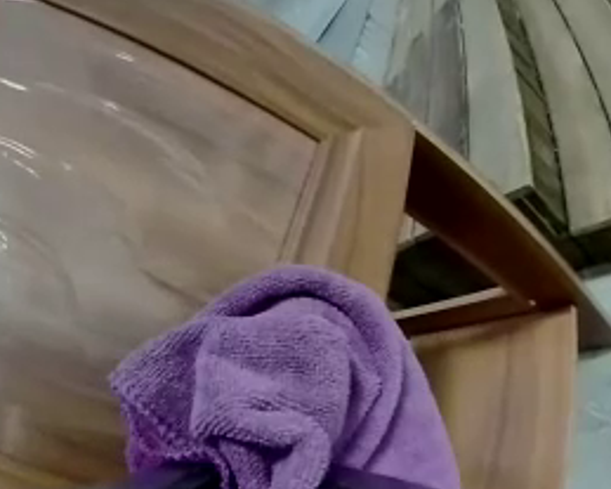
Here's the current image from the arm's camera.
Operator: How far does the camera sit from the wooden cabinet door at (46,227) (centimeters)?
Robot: 10.2 centimeters
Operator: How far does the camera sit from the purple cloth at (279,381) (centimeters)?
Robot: 9.0 centimeters
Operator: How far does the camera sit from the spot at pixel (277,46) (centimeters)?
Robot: 17.2 centimeters
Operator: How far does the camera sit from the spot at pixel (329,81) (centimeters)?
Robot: 18.1 centimeters
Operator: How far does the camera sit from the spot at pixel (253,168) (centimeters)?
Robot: 15.1 centimeters
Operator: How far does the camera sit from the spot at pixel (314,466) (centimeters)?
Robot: 7.7 centimeters
